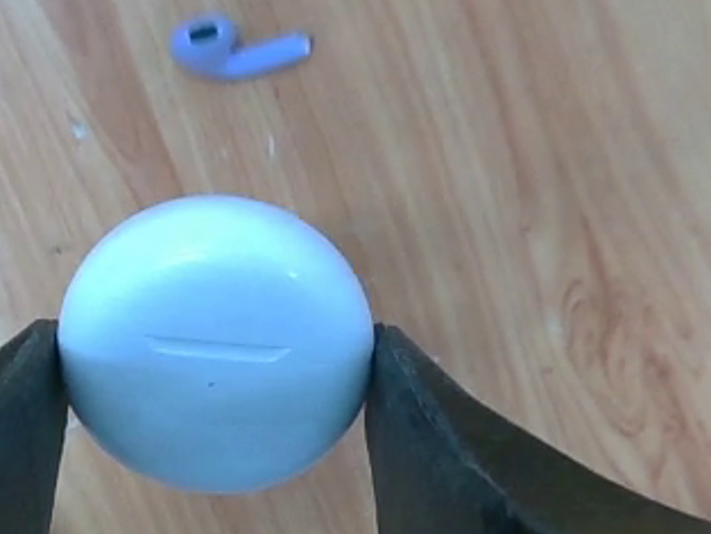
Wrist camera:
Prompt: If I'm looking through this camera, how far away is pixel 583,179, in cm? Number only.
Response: 23.2

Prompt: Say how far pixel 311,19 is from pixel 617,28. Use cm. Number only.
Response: 7.8

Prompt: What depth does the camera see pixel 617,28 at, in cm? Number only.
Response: 22.7

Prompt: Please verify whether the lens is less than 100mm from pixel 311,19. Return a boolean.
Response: false

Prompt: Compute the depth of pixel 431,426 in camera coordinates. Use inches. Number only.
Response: 4.0

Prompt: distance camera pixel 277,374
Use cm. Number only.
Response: 12.9

